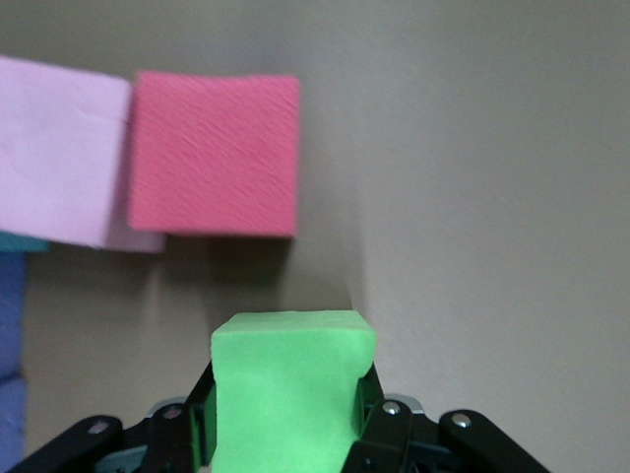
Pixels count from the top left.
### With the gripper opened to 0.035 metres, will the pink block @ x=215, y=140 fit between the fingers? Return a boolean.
False

